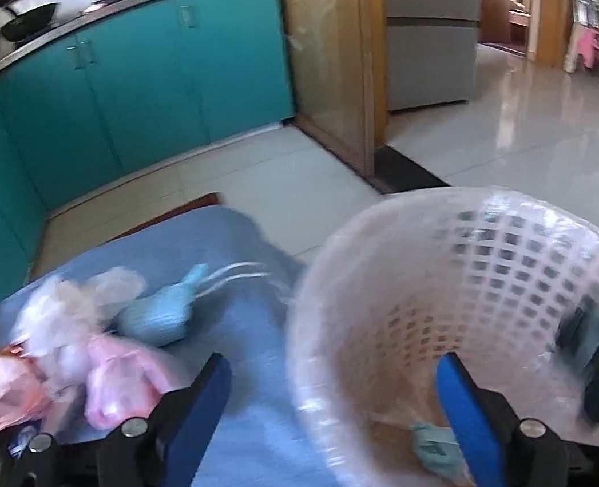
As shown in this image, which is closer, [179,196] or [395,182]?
[395,182]

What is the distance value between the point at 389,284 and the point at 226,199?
105.6 centimetres

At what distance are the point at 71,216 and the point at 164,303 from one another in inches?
57.55

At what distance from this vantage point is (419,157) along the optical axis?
132.6 cm

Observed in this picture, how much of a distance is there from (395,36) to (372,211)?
1.50 meters

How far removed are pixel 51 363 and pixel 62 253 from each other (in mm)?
1222

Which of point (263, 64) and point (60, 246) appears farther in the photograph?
point (263, 64)

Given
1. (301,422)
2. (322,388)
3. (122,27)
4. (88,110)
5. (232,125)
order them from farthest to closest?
(232,125), (88,110), (122,27), (301,422), (322,388)

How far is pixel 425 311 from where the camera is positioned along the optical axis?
0.33 meters

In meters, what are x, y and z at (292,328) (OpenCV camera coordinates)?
(-0.004, 0.049, 0.197)

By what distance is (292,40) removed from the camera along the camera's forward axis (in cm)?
137.4

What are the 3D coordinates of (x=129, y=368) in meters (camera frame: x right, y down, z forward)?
(-0.104, 0.072, 0.184)

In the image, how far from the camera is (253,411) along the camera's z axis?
0.20m

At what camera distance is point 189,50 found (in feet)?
4.14

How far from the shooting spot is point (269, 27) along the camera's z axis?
1.33 metres

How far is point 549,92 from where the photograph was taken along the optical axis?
6.796 ft

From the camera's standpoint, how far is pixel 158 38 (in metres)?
1.17

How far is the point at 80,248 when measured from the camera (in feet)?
3.80

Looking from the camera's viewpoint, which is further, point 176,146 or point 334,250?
point 176,146

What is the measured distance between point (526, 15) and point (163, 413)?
5.77 meters

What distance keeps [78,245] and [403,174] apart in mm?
1259

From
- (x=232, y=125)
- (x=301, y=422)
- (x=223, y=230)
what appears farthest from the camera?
(x=232, y=125)

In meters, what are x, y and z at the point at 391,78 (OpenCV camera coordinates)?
(0.420, -0.793, 1.506)
